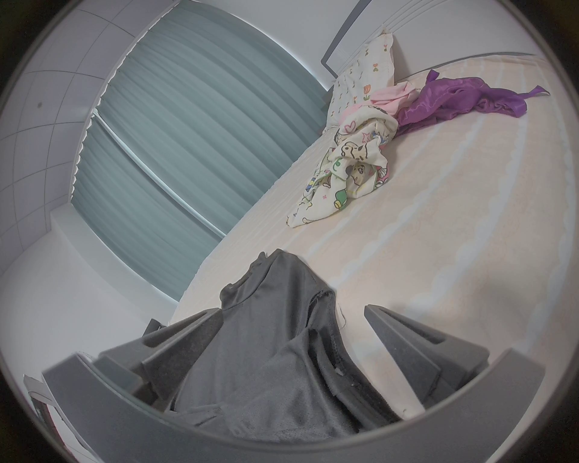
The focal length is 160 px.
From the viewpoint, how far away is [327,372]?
0.093 metres

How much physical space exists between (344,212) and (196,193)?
5.322 ft

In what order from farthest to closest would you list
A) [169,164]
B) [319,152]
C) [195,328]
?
1. [169,164]
2. [319,152]
3. [195,328]

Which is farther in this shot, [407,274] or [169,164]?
[169,164]

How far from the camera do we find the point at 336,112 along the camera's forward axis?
815 mm

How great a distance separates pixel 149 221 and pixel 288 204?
6.270 feet

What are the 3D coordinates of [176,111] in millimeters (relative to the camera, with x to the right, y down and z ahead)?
(-1082, -1157, 1065)

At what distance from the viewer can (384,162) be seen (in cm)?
19.1

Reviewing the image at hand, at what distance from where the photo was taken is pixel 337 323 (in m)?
0.131

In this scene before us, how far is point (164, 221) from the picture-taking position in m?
1.500

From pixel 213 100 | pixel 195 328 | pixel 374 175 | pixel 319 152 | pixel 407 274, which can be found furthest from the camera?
pixel 213 100

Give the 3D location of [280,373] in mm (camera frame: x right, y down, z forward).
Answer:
(-8, 139, 121)

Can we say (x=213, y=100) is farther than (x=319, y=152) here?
Yes

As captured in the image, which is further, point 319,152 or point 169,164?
point 169,164

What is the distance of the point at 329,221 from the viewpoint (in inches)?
10.22

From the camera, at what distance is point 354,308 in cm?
12.9

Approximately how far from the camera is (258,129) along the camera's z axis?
1.271 meters

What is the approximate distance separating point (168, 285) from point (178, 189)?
57.32 inches

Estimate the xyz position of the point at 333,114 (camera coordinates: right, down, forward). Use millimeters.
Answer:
(287, -762, 853)

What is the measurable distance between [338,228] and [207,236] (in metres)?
1.735

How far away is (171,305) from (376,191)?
2879 mm

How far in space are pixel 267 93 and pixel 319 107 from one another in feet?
1.659

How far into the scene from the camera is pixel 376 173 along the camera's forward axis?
0.212 metres
